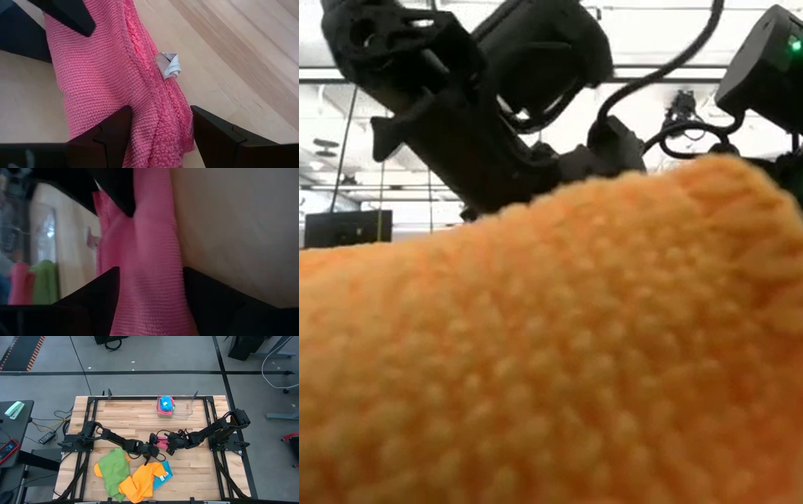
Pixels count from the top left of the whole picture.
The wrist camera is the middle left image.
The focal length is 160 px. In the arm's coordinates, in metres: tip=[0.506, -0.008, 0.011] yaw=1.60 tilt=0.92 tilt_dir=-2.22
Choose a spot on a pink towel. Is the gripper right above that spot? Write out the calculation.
Pink towel: at (149, 256)
Going straight down, the gripper lands at: (155, 275)
Offset right in the image: about -0.006 m
Offset up in the image: about 0.013 m
Image right, in the arm's axes = (cos(yaw), sin(yaw)) = (cos(1.60), sin(1.60)) = (-0.029, 1.000)
Image up, in the arm's axes = (-sin(yaw), cos(yaw)) = (-1.000, -0.029)
Move = offset right * image right + offset up * image up = -0.006 * (-0.029, 1.000) + 0.013 * (-1.000, -0.029) = (-0.013, -0.006) m
Goal = tip + move = (0.506, -0.008) + (-0.013, -0.006) = (0.493, -0.014) m
Distance to move = sqrt((-0.013)^2 + (-0.006)^2) = 0.014 m
Lined up (within 0.02 m)? 0.014 < 0.02, so yes
